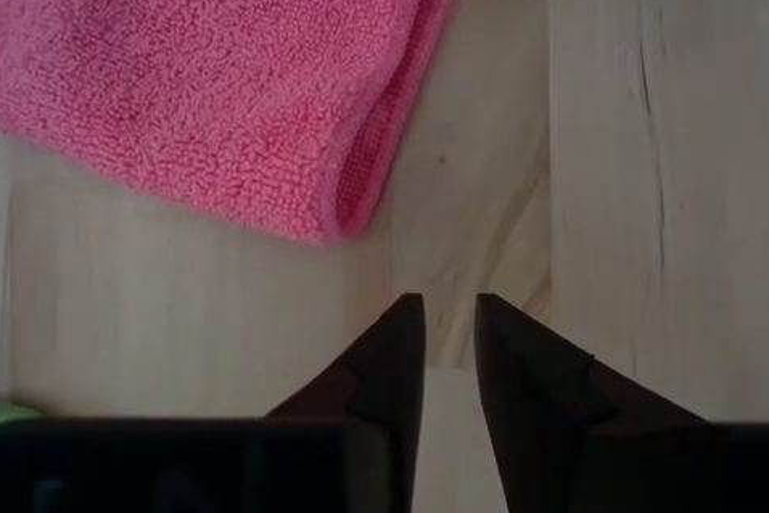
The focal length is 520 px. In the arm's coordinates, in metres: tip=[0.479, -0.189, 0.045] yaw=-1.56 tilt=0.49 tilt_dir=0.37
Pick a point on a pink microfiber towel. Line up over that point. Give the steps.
Pink microfiber towel: pixel (205, 61)
Spot straight below the gripper: (473, 313)
Error right in the image ≈ -0.075 m
Error up in the image ≈ 0.073 m
Image right, in the arm's axes = (cos(yaw), sin(yaw)) = (cos(-1.56), sin(-1.56)) = (0.011, -1.000)
Image up, in the arm's axes = (-sin(yaw), cos(yaw)) = (1.000, 0.011)
Move = error right × image right + error up × image up = -0.075 × (0.011, -1.000) + 0.073 × (1.000, 0.011) = (0.072, 0.076) m
New position = tip + move = (0.479, -0.189) + (0.072, 0.076) = (0.551, -0.113) m
Length of the move = √(0.072² + 0.076²) = 0.105 m
Lined up before moving (within 0.02 m)? 0.105 ≥ 0.02, so no
